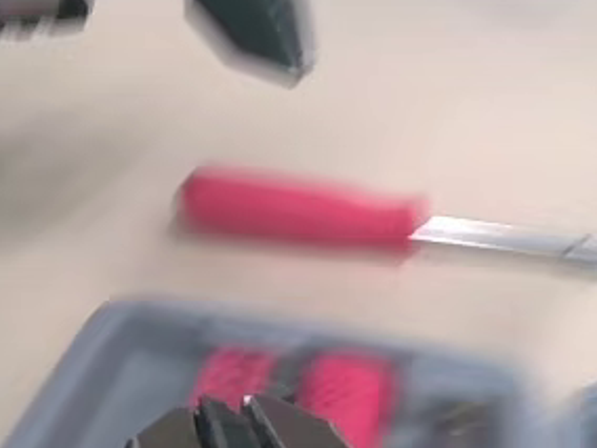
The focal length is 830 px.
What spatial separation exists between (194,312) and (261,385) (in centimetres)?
3.6

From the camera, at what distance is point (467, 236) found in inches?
12.99

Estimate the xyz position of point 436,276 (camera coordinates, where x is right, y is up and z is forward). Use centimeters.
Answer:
(4.8, -1.9, 30.5)

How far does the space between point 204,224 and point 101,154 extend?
8.4 centimetres

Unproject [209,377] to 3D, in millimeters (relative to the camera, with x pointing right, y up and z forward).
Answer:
(-24, -41, 218)

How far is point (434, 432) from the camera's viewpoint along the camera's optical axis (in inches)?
8.41

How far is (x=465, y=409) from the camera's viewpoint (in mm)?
216

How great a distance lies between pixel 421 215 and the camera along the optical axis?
321 mm

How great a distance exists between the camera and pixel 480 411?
215 millimetres

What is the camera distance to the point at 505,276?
1.010 feet

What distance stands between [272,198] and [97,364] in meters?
0.114

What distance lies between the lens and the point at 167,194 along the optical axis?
1.140ft

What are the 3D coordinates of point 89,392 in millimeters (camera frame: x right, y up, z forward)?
(-56, -44, 213)

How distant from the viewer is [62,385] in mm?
212

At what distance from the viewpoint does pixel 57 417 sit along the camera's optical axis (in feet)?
0.657
